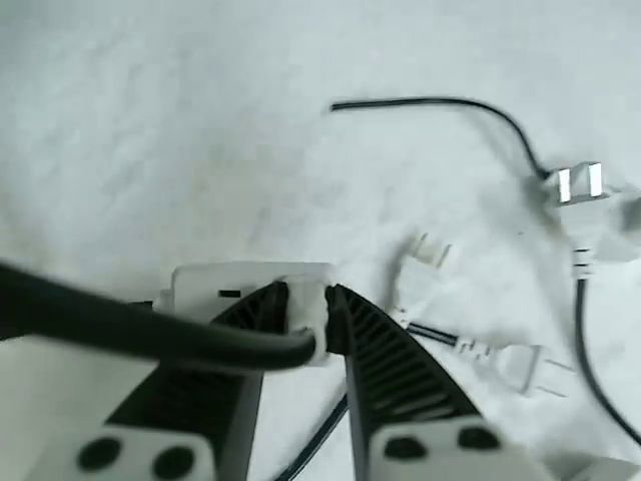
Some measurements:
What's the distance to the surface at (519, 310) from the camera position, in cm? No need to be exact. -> 22 cm
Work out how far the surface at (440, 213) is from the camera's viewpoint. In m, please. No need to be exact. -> 0.23 m
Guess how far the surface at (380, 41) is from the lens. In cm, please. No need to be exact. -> 25 cm
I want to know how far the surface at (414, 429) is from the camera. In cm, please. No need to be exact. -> 8 cm
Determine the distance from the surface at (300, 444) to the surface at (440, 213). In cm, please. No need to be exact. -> 13 cm
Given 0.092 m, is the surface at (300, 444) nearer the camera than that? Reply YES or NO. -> NO
